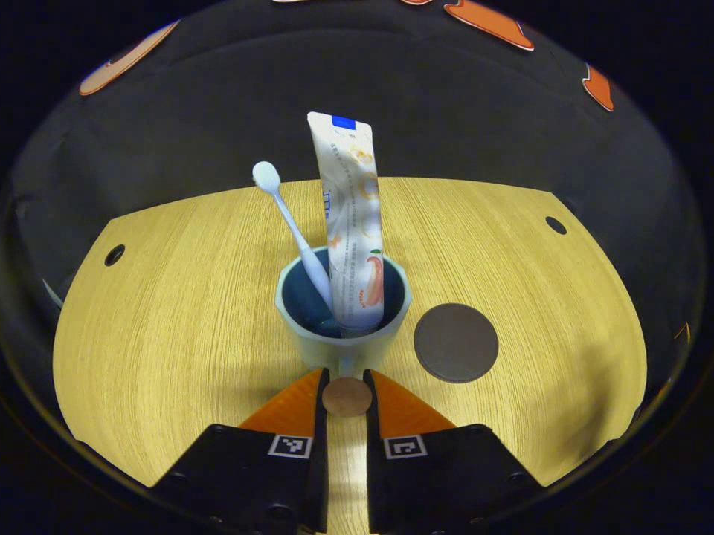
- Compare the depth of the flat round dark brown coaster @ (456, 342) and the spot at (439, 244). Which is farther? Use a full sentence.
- In this photo, of the flat round dark brown coaster @ (456, 342) and the spot at (439, 244), the more distant one is the spot at (439, 244).
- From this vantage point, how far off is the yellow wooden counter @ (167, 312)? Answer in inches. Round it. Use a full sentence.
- From the lens, the yellow wooden counter @ (167, 312) is about 9 inches away.
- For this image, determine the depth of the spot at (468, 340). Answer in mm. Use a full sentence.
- The distance between the lens and the spot at (468, 340) is 235 millimetres.
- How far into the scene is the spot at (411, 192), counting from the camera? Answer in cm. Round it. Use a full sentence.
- The camera is separated from the spot at (411, 192) by 41 centimetres.
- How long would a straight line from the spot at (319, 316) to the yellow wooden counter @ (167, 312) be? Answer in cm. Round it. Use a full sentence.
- distance from the spot at (319, 316) to the yellow wooden counter @ (167, 312) is roughly 22 centimetres
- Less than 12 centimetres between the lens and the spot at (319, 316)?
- no
